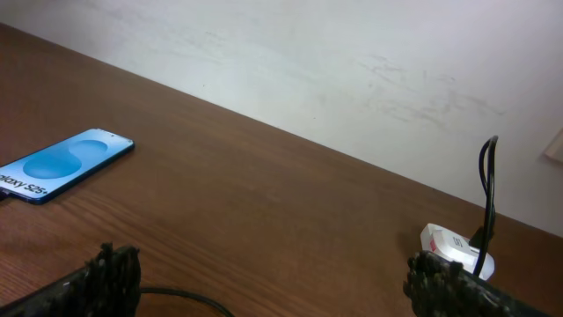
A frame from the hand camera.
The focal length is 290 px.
fingertips to the phone under 500 mm? (Y/N)
Answer: Y
